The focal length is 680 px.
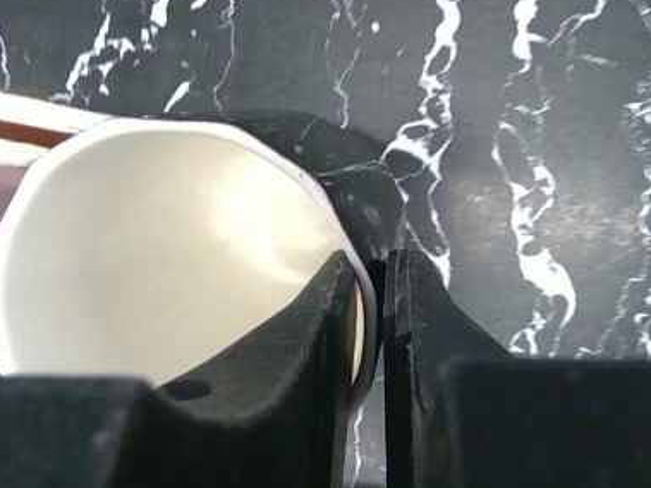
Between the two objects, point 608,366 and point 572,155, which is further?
point 572,155

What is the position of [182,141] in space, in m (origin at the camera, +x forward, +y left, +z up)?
(0.147, 0.030, 0.022)

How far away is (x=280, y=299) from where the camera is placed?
0.180 meters

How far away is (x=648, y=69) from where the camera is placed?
27.0 centimetres

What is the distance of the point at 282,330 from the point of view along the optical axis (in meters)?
0.098

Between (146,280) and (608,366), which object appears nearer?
(608,366)

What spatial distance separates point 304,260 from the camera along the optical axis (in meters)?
0.173

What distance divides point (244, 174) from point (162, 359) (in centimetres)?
5.0

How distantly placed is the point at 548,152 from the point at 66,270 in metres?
0.200

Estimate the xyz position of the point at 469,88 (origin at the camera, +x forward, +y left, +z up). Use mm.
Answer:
(281, -62, 67)

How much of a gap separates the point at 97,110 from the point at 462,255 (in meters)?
0.170

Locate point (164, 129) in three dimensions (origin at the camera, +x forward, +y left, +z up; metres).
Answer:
(0.139, 0.032, 0.023)

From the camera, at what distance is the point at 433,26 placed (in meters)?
0.281

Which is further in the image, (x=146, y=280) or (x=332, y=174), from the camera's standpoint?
(x=332, y=174)

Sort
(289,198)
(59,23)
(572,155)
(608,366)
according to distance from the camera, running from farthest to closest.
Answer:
(59,23) > (572,155) > (289,198) > (608,366)

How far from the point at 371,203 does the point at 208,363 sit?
0.195 metres

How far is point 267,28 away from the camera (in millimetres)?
290

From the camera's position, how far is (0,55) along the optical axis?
1.006 feet

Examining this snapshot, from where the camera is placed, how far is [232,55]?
29.3 cm

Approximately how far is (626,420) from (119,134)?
0.124 meters

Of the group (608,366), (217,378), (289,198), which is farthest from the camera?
(289,198)

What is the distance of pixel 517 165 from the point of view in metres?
0.281

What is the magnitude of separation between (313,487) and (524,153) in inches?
9.28
